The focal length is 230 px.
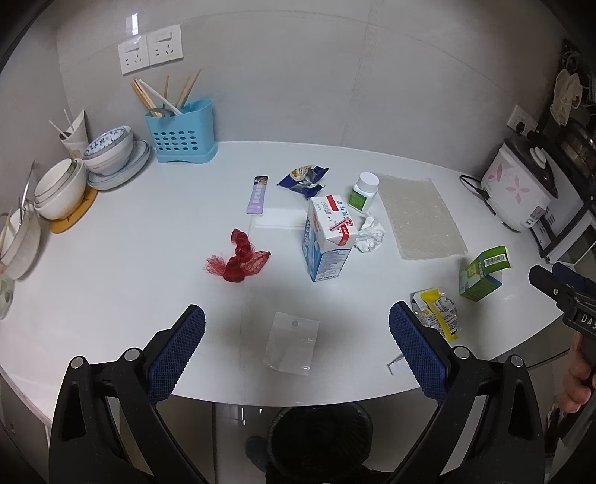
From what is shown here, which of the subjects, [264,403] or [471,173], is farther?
[471,173]

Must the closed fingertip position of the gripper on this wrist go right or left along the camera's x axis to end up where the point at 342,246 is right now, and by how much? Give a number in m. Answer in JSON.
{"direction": "right", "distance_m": 0.056}

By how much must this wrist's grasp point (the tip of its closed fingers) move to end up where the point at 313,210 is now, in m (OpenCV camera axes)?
(0.021, -0.076, 0.143)

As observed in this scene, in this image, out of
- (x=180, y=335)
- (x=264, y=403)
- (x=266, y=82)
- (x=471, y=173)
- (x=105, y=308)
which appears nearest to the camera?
(x=180, y=335)

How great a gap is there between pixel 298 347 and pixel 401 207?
34.6cm

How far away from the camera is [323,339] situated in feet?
0.936

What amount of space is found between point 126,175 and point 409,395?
1.452 meters

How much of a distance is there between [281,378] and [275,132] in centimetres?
52.0

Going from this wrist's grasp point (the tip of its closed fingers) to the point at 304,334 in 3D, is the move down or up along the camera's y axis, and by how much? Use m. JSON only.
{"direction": "down", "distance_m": 0.084}

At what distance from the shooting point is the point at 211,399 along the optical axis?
0.224 m

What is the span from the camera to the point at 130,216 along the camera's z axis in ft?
1.226

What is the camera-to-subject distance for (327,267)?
0.305m

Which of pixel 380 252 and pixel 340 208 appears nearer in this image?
pixel 340 208

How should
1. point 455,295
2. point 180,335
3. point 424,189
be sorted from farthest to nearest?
point 424,189 > point 455,295 > point 180,335

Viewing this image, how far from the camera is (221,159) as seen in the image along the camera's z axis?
0.489m

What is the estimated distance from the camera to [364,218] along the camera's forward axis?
1.374ft

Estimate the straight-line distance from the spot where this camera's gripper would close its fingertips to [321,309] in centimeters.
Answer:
19.1

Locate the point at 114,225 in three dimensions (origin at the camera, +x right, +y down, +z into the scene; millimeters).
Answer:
(-367, -38, 357)

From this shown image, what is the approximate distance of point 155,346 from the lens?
0.223 feet

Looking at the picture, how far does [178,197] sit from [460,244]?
1.971ft

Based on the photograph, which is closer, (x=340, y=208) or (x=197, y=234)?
(x=340, y=208)

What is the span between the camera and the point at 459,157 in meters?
0.542

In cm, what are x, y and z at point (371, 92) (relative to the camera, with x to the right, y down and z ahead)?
(17.3, -34.9, 42.1)

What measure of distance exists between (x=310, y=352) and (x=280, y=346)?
40 millimetres

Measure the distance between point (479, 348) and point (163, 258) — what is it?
567 mm

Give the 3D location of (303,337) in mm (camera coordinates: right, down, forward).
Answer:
(11, 122, 285)

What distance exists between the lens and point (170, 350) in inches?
2.76
